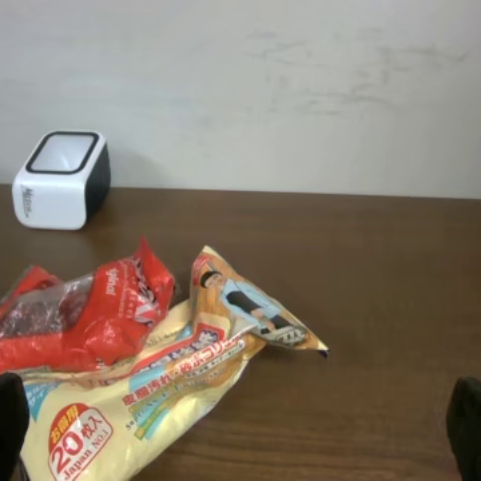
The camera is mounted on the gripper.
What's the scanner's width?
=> 116 millimetres
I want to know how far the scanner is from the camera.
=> 497 millimetres
